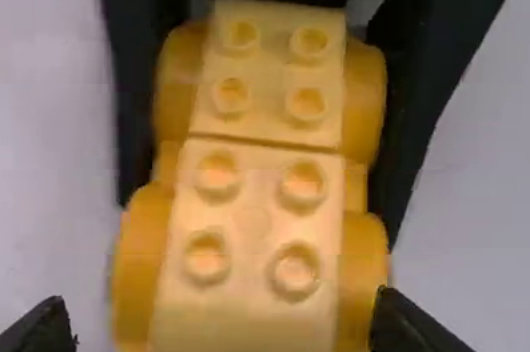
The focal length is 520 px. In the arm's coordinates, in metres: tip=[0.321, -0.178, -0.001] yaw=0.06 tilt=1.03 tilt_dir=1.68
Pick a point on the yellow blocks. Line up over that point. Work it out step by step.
Yellow blocks: pixel (251, 274)
Where the gripper would land: (223, 330)
Offset right in the image ≈ 0.006 m
Offset up in the image ≈ 0.011 m
Image right, in the arm's axes = (cos(yaw), sin(yaw)) = (cos(0.06), sin(0.06)) = (0.998, 0.060)
Image up, in the arm's axes = (-sin(yaw), cos(yaw)) = (-0.060, 0.998)
Move = offset right × image right + offset up × image up = 0.006 × (0.998, 0.060) + 0.011 × (-0.060, 0.998) = (0.005, 0.011) m
New position = tip + move = (0.321, -0.178) + (0.005, 0.011) = (0.326, -0.167) m
Distance to move = √(0.005² + 0.011²) = 0.012 m
Lined up before moving (within 0.02 m)? 0.012 < 0.02, so yes
